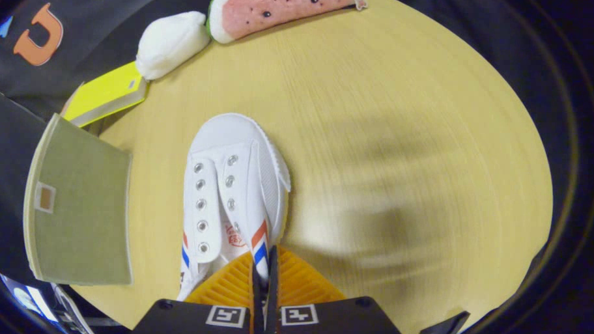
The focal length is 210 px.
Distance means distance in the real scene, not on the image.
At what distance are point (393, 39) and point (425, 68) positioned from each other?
0.080 metres

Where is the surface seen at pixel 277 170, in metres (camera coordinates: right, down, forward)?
(-0.014, 0.003, 0.147)

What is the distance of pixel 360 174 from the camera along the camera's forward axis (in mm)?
180

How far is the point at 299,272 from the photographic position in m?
0.111

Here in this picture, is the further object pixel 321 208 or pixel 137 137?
pixel 137 137

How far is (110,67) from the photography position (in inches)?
17.13

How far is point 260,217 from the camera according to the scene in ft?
0.420

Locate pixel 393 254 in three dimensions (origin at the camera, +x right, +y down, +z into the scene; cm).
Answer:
(8.1, 8.0, 14.4)

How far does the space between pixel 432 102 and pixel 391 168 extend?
0.107 metres

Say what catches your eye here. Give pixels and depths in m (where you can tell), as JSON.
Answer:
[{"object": "yellow book", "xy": [107, 95], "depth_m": 0.303}, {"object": "white canvas shoe", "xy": [232, 185], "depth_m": 0.138}, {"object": "olive-green storage box", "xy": [79, 211]}, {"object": "wooden table", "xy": [416, 139], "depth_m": 0.178}]

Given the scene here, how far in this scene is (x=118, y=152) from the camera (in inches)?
10.26

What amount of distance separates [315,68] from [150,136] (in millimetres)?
286

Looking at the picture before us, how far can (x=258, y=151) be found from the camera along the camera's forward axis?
145 mm

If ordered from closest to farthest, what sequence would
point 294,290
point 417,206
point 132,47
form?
point 294,290 < point 417,206 < point 132,47

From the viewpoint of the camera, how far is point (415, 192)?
161mm

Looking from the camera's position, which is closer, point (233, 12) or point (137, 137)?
point (233, 12)

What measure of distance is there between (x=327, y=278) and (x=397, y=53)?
308mm

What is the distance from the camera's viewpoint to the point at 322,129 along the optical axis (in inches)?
8.14
